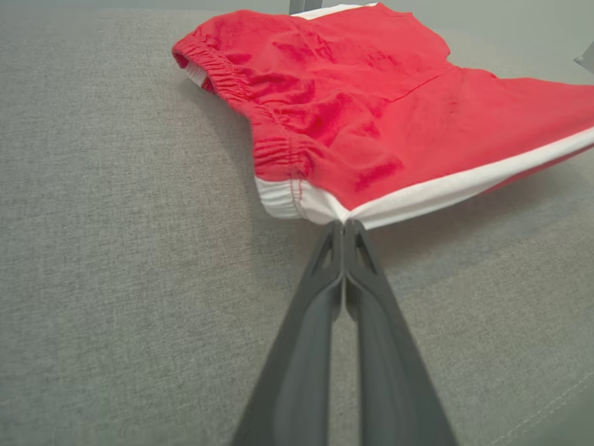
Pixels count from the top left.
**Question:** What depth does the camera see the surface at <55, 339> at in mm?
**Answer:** 147 mm

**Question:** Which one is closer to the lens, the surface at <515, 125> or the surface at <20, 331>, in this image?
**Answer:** the surface at <20, 331>

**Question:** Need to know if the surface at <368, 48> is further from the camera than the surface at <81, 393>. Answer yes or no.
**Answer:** yes

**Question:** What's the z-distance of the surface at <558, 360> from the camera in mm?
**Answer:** 176 mm

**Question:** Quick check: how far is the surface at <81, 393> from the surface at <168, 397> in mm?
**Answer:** 36 mm

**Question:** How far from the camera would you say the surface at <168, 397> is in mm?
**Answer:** 142 mm

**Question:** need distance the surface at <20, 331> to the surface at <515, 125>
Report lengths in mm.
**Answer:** 310 mm

